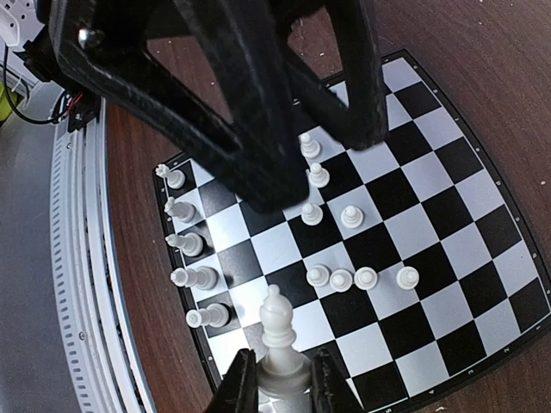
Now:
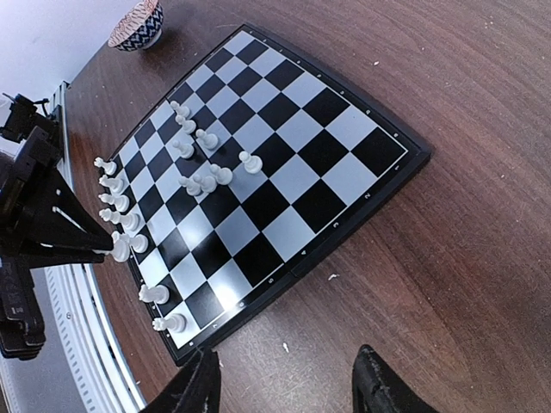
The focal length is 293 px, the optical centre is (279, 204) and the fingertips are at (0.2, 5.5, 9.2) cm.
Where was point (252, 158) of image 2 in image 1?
[408, 270]
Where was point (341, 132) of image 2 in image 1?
[506, 272]
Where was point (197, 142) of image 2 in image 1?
[329, 207]
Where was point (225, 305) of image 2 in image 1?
out of view
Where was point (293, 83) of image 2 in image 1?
[468, 179]
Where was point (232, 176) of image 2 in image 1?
[376, 283]
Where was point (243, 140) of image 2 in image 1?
[397, 235]
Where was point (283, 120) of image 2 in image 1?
[452, 229]
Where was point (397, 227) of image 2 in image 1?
[509, 375]
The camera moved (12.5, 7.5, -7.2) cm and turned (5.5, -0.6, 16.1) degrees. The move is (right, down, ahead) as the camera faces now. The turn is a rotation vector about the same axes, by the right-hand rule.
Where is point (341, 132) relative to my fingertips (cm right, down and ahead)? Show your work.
Match in image 1: (506, 272)
Lens distortion: too large to triangulate
Depth by eye: about 23.1 cm
Right of the camera: about 5.0 cm
Down from the camera: about -5.8 cm
Offset = (right, down, depth) - fingertips = (5.0, -5.8, 23.1) - (0.2, 5.5, 9.2) = (4.8, -11.3, 13.9) cm
Between the fingers? no
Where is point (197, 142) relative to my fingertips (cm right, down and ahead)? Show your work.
Match in image 1: (329, 207)
Lens distortion: small
With the camera's turn undone = (329, 207) rotated by (-5.5, 0.6, -16.1) degrees = (335, 220)
Disparity in x = 335 - 197 = 138 px
Pixels from centre = 335 - 279 = 56 px
Depth = (focal length * move right - pixels from centre * move ahead) / disparity = (293 * 12.5 - 56 * (-7.2)) / 138 = (3662.5 - (-403.2)) / 138 = 4065.7 / 138 = 29.5 cm
Right of the camera: about -8.6 cm
Down from the camera: about -6.5 cm
Offset = (right, down, depth) - fingertips = (-8.6, -6.5, 29.5) - (0.2, 5.5, 9.2) = (-8.8, -12.0, 20.3) cm
Between the fingers? no
